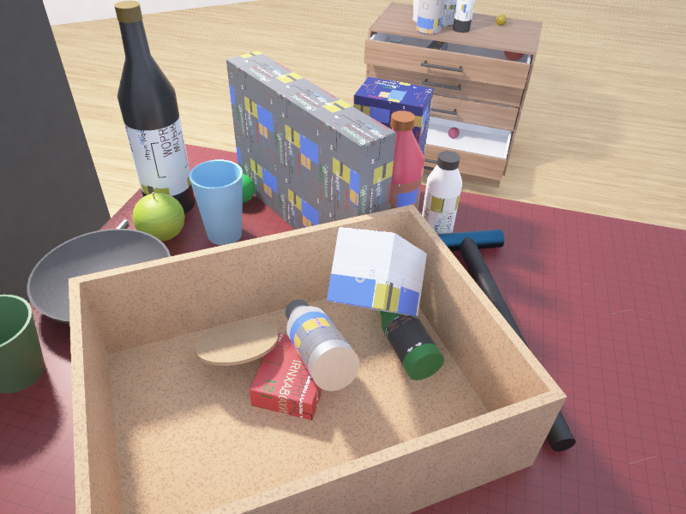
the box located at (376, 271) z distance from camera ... 536 mm
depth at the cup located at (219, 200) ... 745 mm
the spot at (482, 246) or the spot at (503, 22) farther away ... the spot at (503, 22)
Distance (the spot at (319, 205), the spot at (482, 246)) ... 245 mm
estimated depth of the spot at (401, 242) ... 558 mm
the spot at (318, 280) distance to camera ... 704 mm
